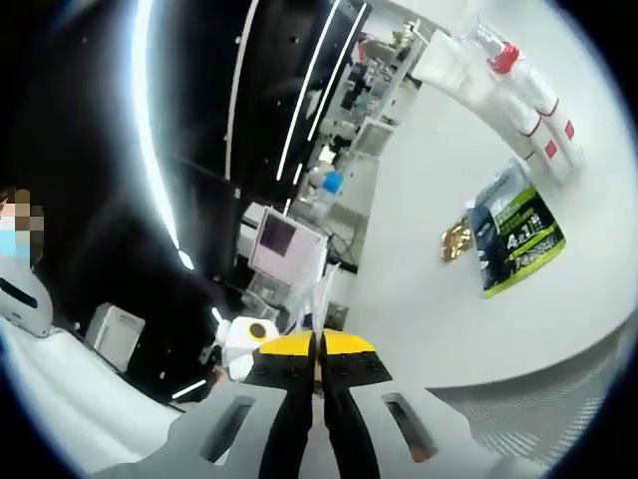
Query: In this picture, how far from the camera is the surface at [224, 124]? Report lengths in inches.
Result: 99.7
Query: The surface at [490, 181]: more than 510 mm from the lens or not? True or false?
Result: false
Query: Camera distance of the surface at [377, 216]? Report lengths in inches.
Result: 29.4
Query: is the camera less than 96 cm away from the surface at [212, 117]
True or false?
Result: false
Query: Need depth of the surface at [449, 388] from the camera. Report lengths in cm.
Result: 15.7
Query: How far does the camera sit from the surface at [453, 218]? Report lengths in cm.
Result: 30.2
